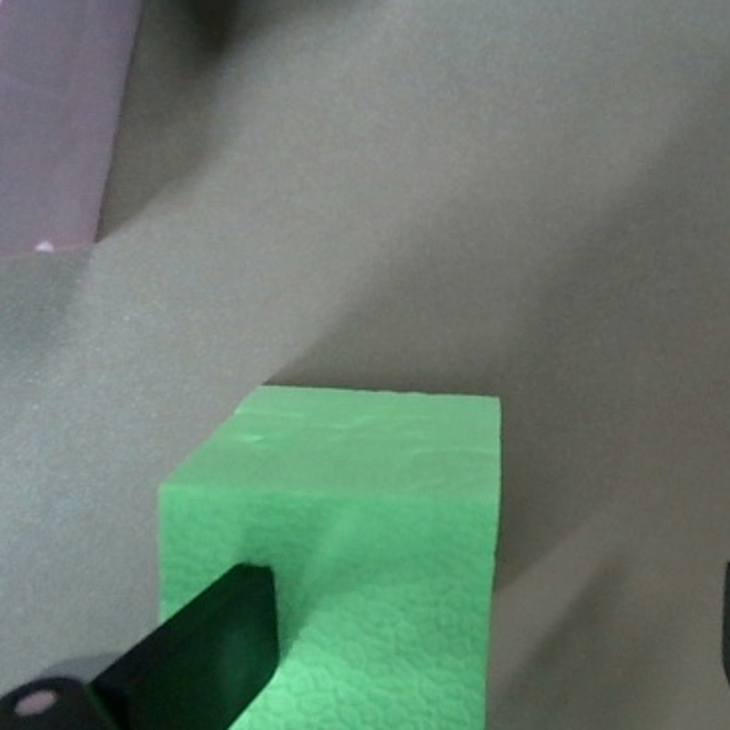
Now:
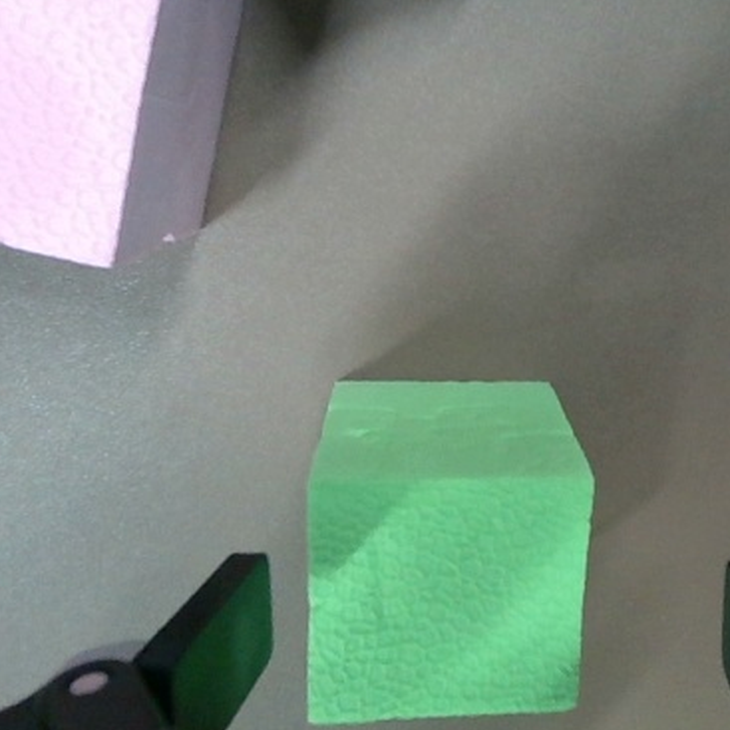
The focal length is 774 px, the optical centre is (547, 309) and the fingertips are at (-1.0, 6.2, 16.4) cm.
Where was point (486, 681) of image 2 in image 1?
out of view
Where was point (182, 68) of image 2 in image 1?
[51, 52]
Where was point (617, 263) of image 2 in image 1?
[558, 277]
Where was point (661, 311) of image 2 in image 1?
[605, 328]
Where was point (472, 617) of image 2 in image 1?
[352, 663]
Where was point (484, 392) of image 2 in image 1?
[419, 404]
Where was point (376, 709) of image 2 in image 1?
out of view
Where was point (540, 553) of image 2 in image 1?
[432, 590]
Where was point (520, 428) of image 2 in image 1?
[438, 443]
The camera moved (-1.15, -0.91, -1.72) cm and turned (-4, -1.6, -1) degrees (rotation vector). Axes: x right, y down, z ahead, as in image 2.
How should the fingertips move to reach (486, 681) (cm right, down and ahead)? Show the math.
Same point in image 1: out of view, so can't triangulate
Estimated depth ≈ 16.4 cm
Right of the camera = (x - centre x) * depth / focal length = (486 - 547) * 16.4 / 774 = -1.3 cm
Down from the camera = (y - centre y) * depth / focal length = (681 - 309) * 16.4 / 774 = 7.9 cm
Offset = (right, down, depth) - fingertips = (-1.3, 7.9, 16.4) - (-1.0, 6.2, 16.4) = (-0.3, 1.7, 0.0) cm
Between the fingers? maybe
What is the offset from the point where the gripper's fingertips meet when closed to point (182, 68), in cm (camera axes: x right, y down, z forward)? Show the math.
Same point in image 1: (51, 52)
Lens distortion: small
With the camera's turn undone = (51, 52) rotated by (4, 1.6, 1) degrees = (74, -13)
Parallax in x = 74 - 182 = -108 px
Pixels from centre = 74 - 547 = -473 px
Depth = (focal length * move right - pixels from centre * move ahead) / parallax = (774 * (-1.15) - (-473) * (-1.72)) / (-108) = (-890.1 - 813.56) / (-108) = -1703.66 / (-108) = 15.8 cm
Right of the camera = (x - centre x) * depth / focal length = (182 - 547) * 15.8 / 774 = -7.5 cm
Down from the camera = (y - centre y) * depth / focal length = (68 - 309) * 15.8 / 774 = -4.9 cm
Offset = (right, down, depth) - fingertips = (-7.5, -4.9, 15.8) - (-1.0, 6.2, 16.4) = (-6.5, -11.1, -0.6) cm
Between the fingers? no
